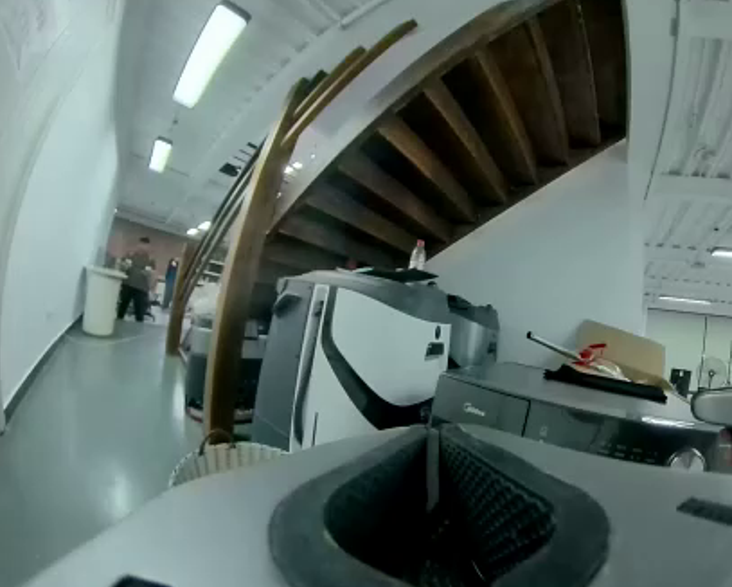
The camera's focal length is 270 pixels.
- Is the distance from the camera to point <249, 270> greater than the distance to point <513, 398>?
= Yes.
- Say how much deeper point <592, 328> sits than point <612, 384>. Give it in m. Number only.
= 0.78
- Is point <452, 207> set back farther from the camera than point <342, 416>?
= Yes.
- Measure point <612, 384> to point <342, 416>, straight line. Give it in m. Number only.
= 0.81
